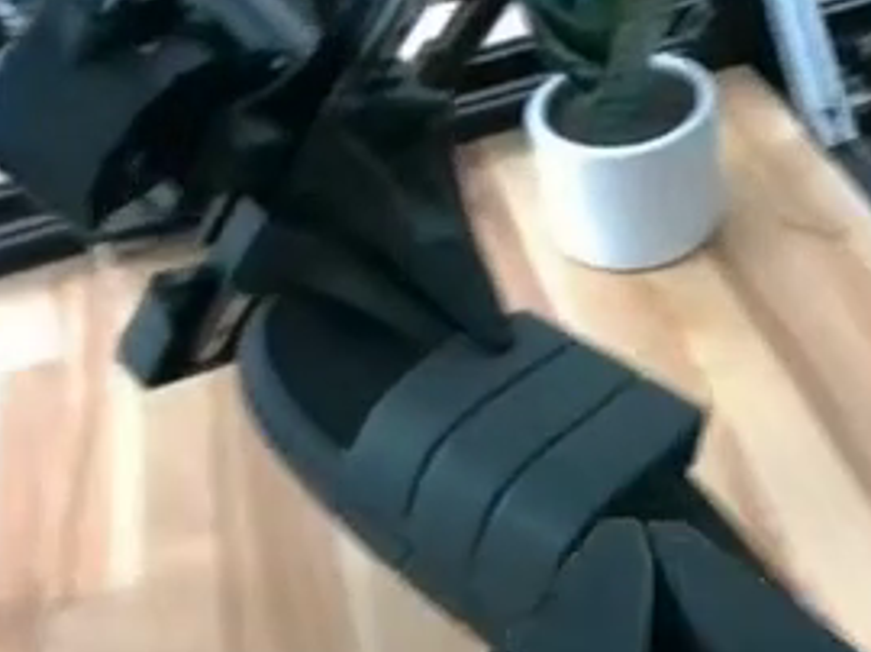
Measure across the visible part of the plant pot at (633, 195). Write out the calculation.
Physical span ≈ 9.4 cm
Edge pixels: (538, 187), (718, 149)
Apparent span = √((718 - 538)² + (187 - 149)²) = 184 px
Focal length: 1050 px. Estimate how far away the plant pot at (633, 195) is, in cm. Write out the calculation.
Depth = focal length · physical span / apparent span = 1050 · 9.4 / 184 = 53.6 cm
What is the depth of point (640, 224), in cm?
53.5
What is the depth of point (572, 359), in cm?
32.7
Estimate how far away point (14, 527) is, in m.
0.492
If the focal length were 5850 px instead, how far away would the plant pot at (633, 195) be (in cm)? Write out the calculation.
Depth = focal length · physical span / apparent span = 5850 · 9.4 / 184 = 298.9 cm
